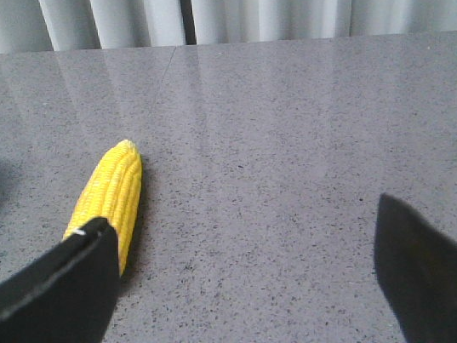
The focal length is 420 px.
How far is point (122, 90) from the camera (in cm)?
61.3
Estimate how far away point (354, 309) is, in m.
0.299
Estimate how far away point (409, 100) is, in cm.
54.0
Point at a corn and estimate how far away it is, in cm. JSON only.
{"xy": [110, 196], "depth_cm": 34.7}
